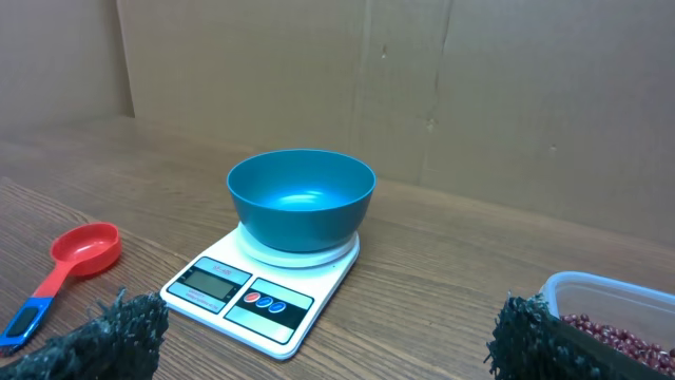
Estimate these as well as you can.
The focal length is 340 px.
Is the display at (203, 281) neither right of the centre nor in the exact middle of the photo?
yes

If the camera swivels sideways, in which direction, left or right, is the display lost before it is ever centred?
right

